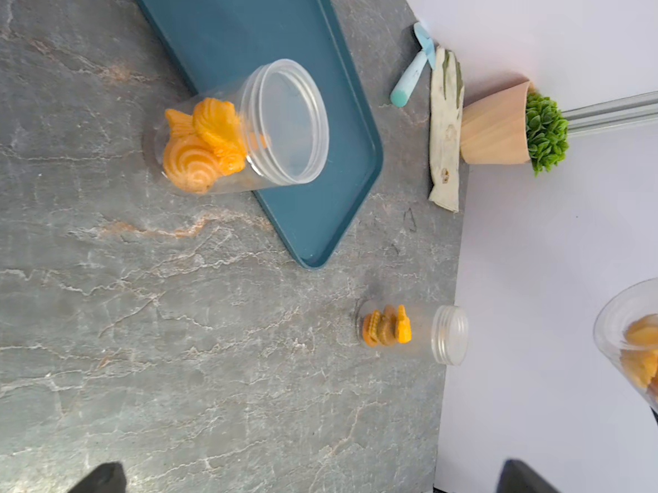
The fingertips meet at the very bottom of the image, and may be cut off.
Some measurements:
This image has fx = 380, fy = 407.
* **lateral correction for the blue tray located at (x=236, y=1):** left
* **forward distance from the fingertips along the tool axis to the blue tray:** 32.9 centimeters
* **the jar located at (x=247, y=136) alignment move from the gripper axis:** left by 2.9 centimeters, up by 5.8 centimeters
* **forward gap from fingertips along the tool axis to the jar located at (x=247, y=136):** 14.8 centimeters
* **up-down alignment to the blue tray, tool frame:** up by 13.7 centimeters
